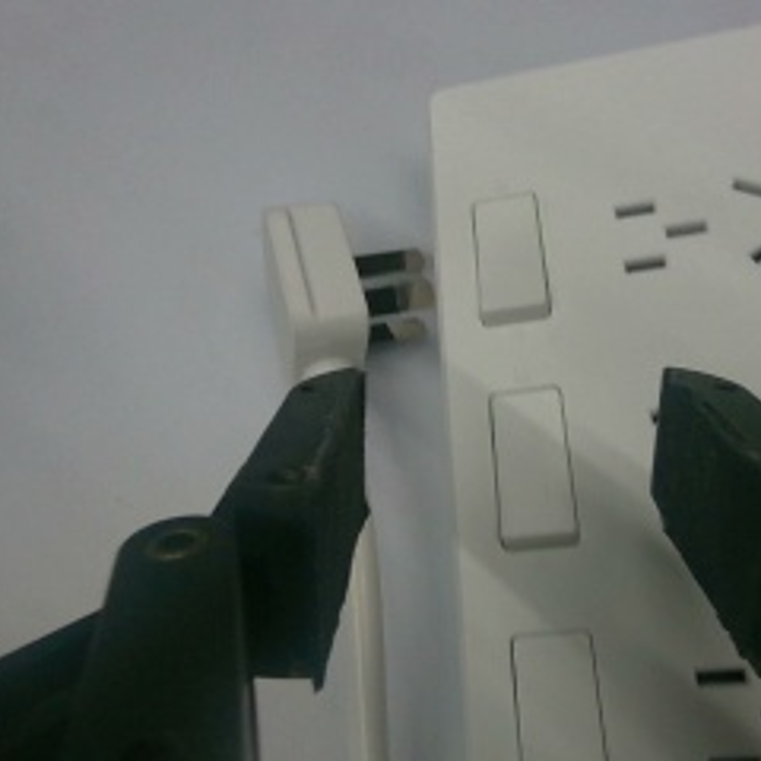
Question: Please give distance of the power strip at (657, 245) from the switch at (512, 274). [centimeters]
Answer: approx 3.0 cm

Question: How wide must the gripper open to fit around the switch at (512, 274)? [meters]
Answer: Somewhere near 0.013 m.

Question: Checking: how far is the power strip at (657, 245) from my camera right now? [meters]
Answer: About 0.138 m.

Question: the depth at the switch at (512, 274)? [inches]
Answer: 5.6 in from the camera.

